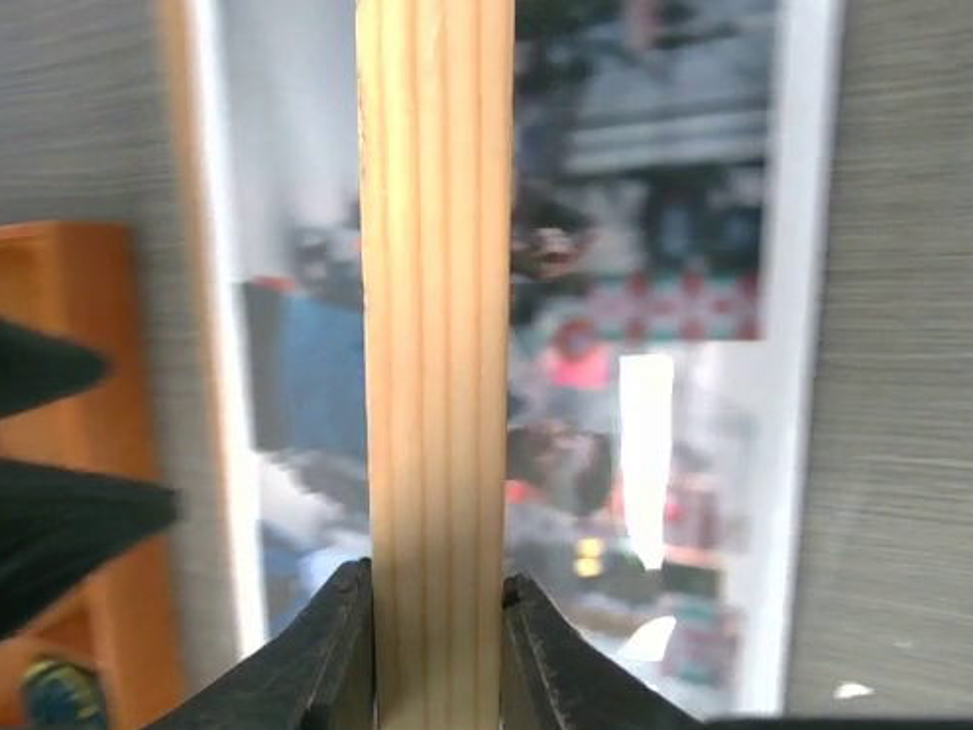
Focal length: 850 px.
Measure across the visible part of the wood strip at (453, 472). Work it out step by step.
Actual span ≈ 1.9 cm
Edge pixels: (370, 472), (504, 472)
Apparent span = 504 − 370 = 134 px
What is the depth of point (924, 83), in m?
0.27
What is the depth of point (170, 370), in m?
0.49
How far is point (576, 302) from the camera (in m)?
0.34
